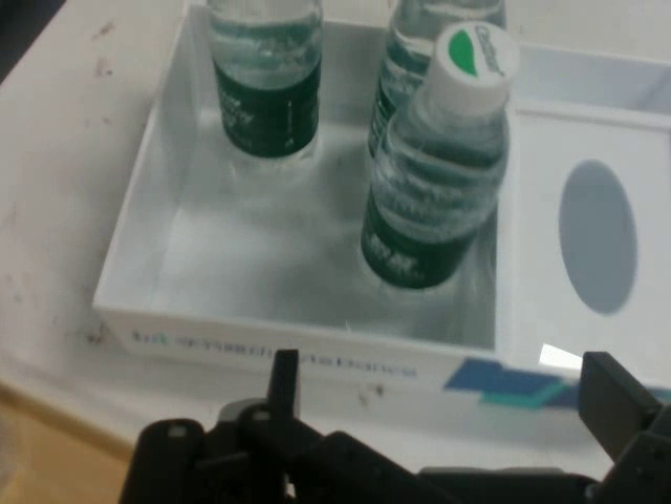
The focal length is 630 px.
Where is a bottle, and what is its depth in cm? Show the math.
Position in the image: (441, 160)
Opposite edges: (383, 139), (505, 171)
Size in the image = √((505 - 383)² + (171 - 139)²) = 126 px
Real size ≈ 5.3 cm
Depth = focal length × real size / size in the image = 630 × 5.3 / 126 = 26.5 cm
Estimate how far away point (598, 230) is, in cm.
32.9
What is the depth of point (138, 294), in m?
0.350
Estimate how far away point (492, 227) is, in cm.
33.3
